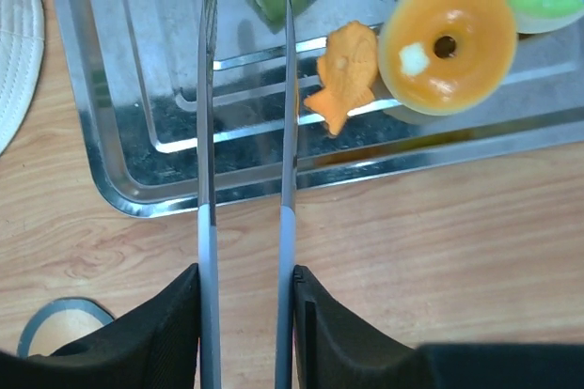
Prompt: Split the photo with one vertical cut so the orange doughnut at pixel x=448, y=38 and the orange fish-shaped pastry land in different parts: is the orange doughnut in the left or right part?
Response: right

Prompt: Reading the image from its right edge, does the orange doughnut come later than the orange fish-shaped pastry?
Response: no

